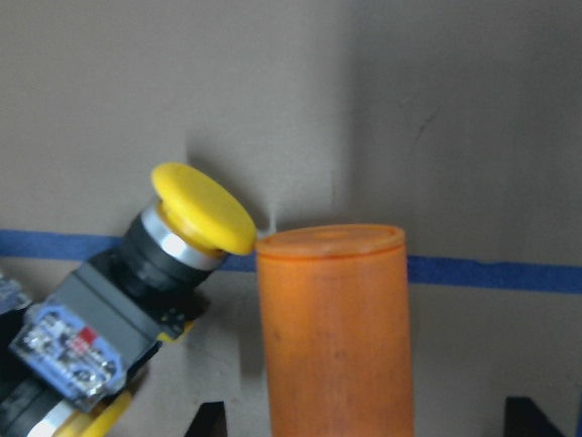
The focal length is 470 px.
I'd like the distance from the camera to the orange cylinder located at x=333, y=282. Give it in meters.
0.126 m.

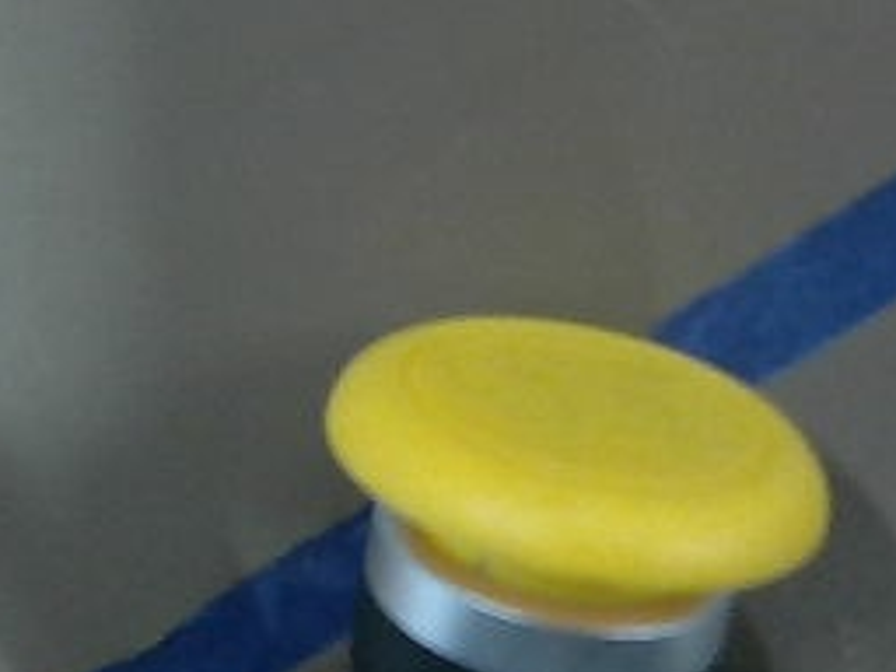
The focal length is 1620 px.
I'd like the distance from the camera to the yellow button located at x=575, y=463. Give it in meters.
0.124 m.

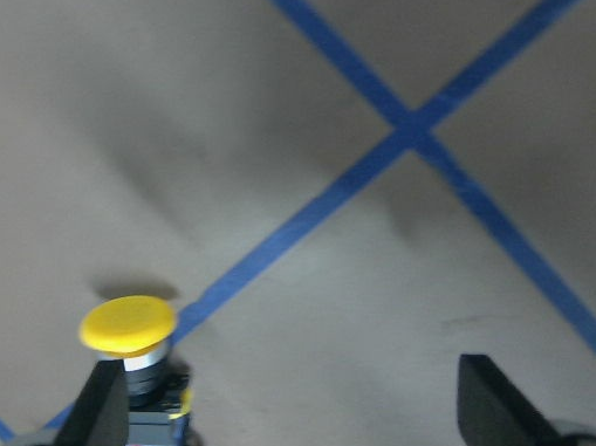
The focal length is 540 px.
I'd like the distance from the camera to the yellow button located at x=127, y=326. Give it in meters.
0.217 m.

